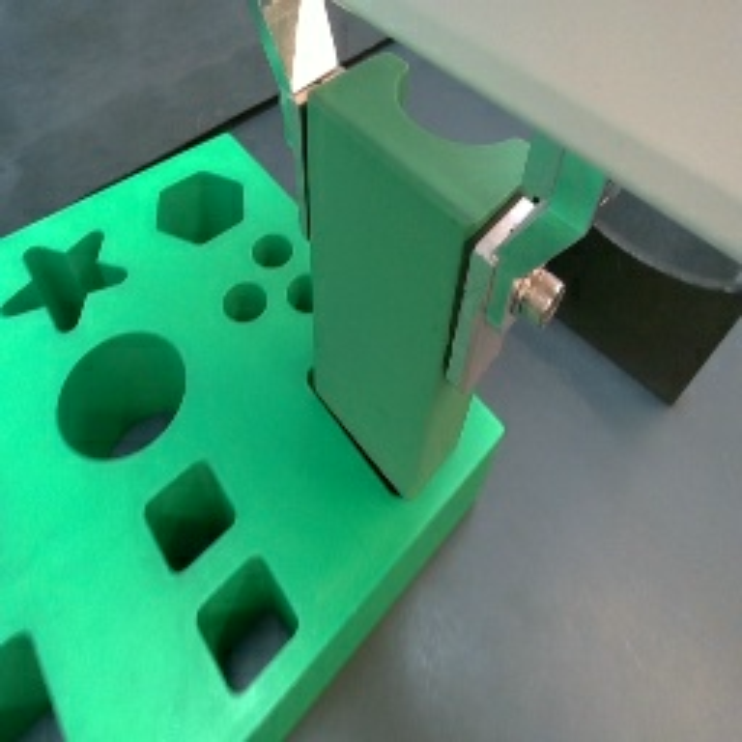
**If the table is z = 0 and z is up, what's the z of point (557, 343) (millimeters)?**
0 millimeters

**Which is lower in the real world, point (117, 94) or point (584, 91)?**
point (117, 94)

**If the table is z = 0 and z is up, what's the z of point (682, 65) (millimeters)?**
185 millimeters

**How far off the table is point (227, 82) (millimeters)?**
20 millimeters

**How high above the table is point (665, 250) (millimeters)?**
18 millimeters

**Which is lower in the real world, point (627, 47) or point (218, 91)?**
point (218, 91)

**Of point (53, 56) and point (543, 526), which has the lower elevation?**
point (543, 526)

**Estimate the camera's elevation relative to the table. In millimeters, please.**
209 millimeters

